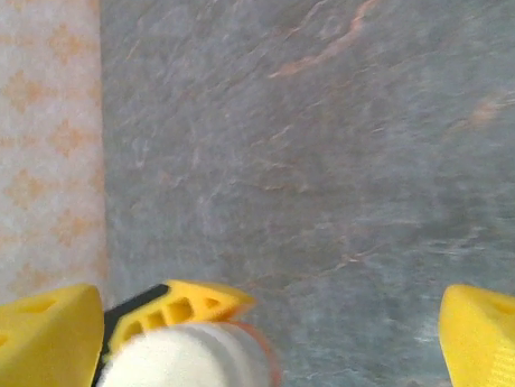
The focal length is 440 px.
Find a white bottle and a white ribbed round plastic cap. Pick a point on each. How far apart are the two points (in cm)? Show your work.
White bottle: at (209, 368), depth ~ 12.6 cm
White ribbed round plastic cap: at (165, 371), depth ~ 12.7 cm
Gap across the image ~ 1.3 cm
Depth gap = 12.7 - 12.6 = 0.1 cm
Straight-line distance = sqrt(gap across the image**2 + depth gap**2) = sqrt(1.3**2 + 0.1**2) = 1.3 cm
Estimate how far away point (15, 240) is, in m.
0.636
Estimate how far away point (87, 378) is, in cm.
8.7
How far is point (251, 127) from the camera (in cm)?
41.4
